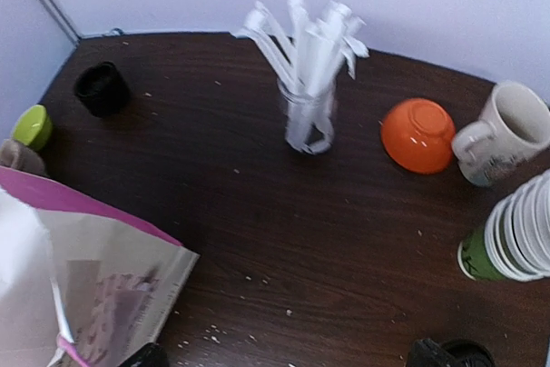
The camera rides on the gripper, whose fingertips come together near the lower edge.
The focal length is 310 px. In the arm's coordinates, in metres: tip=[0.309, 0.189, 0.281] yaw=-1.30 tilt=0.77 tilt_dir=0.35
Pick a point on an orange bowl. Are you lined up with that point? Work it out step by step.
Orange bowl: at (417, 132)
Going straight down, the gripper lands at: (307, 324)
Gap right in the picture ≈ 0.158 m
Gap up in the picture ≈ 0.228 m
Picture right, in the arm's axes = (cos(yaw), sin(yaw)) = (cos(-1.30), sin(-1.30)) = (0.267, -0.964)
Picture up, in the arm's axes = (-sin(yaw), cos(yaw)) = (0.964, 0.267)
Move = gap right * picture right + gap up * picture up = 0.158 * (0.267, -0.964) + 0.228 * (0.964, 0.267) = (0.262, -0.091) m
New position = tip + move = (0.309, 0.189) + (0.262, -0.091) = (0.571, 0.098) m
Length of the move = sqrt(0.262^2 + (-0.091)^2) = 0.277 m
Lined up (within 0.02 m)? 0.277 >= 0.02, so no
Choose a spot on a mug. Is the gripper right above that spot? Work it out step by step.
Mug: at (486, 160)
Going straight down, the gripper lands at: (307, 324)
Gap right in the picture ≈ 0.237 m
Gap up in the picture ≈ 0.175 m
Picture right, in the arm's axes = (cos(yaw), sin(yaw)) = (cos(-1.30), sin(-1.30)) = (0.267, -0.964)
Picture up, in the arm's axes = (-sin(yaw), cos(yaw)) = (0.964, 0.267)
Move = gap right * picture right + gap up * picture up = 0.237 * (0.267, -0.964) + 0.175 * (0.964, 0.267) = (0.232, -0.182) m
New position = tip + move = (0.309, 0.189) + (0.232, -0.182) = (0.541, 0.007) m
Length of the move = sqrt(0.232^2 + (-0.182)^2) = 0.295 m
Lined up (within 0.02 m)? 0.295 >= 0.02, so no
